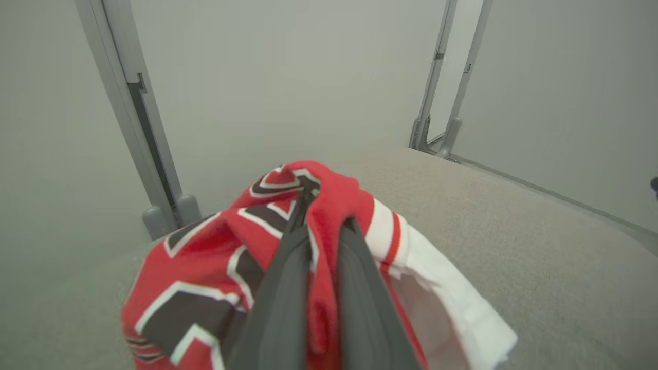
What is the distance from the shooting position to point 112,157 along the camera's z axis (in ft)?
1.393

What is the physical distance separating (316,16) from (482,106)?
1.935ft

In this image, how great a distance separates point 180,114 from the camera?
0.473 m

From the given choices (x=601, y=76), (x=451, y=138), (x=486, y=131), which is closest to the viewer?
(x=601, y=76)

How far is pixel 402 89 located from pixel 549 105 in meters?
0.434

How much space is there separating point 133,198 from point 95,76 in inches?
8.78

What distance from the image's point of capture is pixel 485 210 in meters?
0.361

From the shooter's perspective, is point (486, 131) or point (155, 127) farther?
point (486, 131)

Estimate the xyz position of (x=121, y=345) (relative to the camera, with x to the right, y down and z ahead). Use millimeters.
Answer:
(-161, 129, 186)

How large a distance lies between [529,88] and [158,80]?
910 mm

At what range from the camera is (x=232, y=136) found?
1.848ft

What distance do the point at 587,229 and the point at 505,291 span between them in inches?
8.38

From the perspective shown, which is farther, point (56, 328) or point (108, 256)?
point (108, 256)

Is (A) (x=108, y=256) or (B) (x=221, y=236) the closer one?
(B) (x=221, y=236)

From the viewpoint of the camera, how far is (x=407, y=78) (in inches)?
35.69

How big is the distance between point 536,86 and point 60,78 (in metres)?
1.032

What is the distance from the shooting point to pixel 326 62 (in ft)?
2.110

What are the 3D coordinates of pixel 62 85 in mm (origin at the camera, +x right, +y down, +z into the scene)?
(-387, -137, 343)

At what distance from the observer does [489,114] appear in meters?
0.797

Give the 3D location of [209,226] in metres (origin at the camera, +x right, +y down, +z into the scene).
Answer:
(-0.045, 0.018, 0.093)

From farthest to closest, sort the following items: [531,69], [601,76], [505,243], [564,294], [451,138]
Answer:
[451,138], [531,69], [601,76], [505,243], [564,294]

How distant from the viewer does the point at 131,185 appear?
46.3 centimetres

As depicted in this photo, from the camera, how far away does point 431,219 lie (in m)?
0.333
